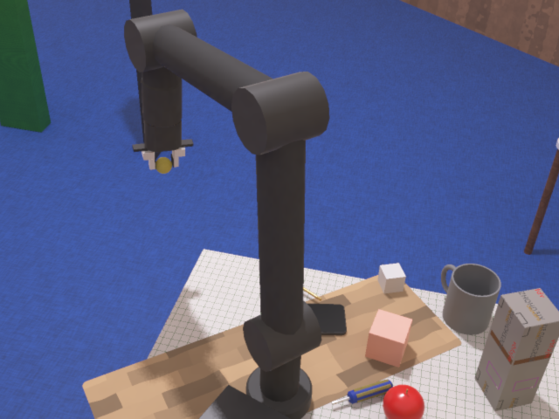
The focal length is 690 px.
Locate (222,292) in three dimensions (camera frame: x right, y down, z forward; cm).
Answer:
(-11.3, 16.4, 135.6)

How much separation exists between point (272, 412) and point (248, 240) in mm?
1412

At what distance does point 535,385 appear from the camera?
1.14m

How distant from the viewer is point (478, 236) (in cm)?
249.6

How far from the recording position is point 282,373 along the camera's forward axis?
106.8 centimetres

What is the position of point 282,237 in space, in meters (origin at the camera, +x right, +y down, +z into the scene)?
(0.004, 0.038, 0.920)

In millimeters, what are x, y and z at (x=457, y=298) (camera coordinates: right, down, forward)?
(326, 163, 1256)

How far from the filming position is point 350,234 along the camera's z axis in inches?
97.63

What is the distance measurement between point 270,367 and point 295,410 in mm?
124

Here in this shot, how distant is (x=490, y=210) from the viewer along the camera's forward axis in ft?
8.60

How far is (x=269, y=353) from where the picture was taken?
3.310ft

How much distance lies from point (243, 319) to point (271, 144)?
56.5 centimetres

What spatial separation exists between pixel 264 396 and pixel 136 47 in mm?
596

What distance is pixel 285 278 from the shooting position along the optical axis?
0.96m

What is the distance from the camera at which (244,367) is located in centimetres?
121.0

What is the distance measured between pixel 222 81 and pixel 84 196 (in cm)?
183.0

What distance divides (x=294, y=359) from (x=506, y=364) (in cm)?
34.1

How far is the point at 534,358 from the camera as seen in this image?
42.68 inches
